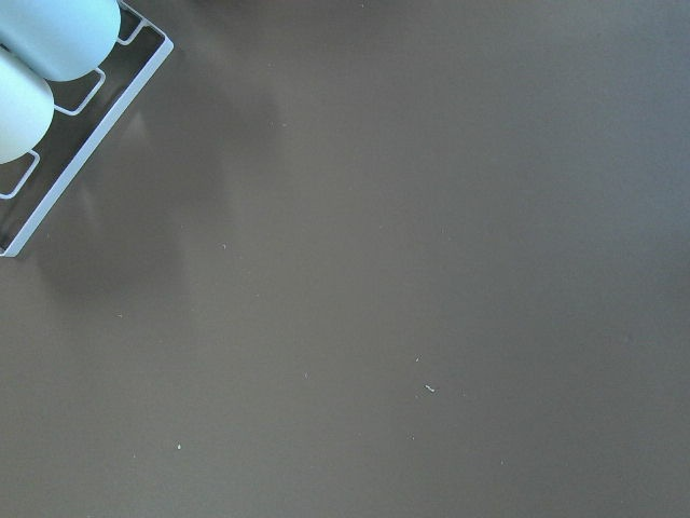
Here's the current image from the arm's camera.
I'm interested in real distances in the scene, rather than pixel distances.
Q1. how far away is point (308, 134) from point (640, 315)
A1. 297 mm.

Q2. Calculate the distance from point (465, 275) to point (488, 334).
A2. 49 mm.

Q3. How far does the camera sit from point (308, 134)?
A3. 408 mm.

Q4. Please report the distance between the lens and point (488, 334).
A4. 392 mm.

